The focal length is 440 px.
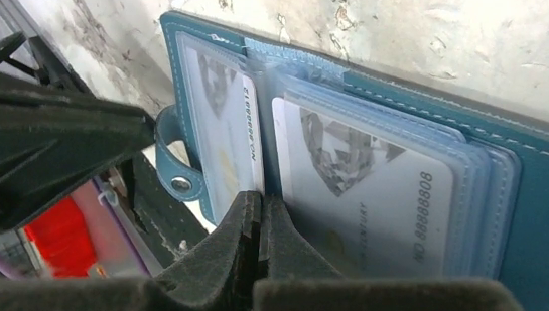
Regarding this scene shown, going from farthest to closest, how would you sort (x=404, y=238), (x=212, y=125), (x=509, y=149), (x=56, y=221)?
(x=56, y=221), (x=212, y=125), (x=404, y=238), (x=509, y=149)

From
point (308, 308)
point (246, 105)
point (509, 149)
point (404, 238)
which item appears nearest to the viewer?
point (308, 308)

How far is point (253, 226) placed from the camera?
111 mm

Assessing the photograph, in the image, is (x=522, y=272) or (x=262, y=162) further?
(x=262, y=162)

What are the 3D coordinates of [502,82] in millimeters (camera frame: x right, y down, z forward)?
(42, -14, 79)

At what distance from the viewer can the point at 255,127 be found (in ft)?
0.469

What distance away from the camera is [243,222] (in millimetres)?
112

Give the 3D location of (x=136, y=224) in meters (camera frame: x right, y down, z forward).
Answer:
(-0.121, 0.061, 0.384)

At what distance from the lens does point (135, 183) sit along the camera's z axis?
1.110ft

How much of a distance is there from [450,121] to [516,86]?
0.57 inches

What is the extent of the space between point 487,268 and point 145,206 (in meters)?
0.283

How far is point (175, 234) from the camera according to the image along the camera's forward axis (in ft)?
1.000

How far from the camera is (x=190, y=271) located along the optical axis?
8.2cm

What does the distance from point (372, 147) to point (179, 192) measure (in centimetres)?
12.1

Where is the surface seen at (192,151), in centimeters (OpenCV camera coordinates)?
(-3.6, -0.2, 19.5)

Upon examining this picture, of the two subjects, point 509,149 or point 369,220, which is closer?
point 509,149

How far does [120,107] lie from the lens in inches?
7.05

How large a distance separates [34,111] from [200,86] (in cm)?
6.3

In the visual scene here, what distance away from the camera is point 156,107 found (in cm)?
23.4

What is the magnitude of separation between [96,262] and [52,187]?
0.691m

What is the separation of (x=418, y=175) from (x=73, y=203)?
714 millimetres

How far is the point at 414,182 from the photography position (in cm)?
9.8

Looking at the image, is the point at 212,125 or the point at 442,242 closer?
the point at 442,242
